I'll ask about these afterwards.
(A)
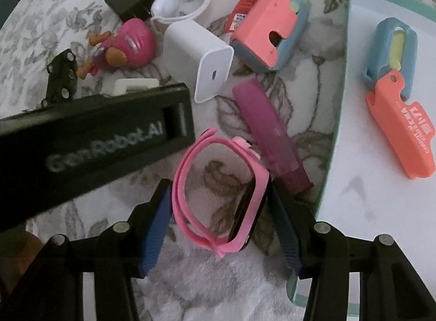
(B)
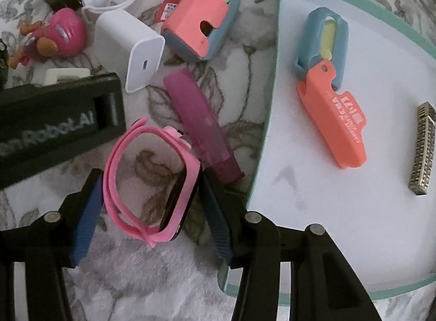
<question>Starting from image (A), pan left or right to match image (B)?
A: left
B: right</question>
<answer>B: right</answer>
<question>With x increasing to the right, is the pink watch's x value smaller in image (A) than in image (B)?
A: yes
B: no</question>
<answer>B: no</answer>
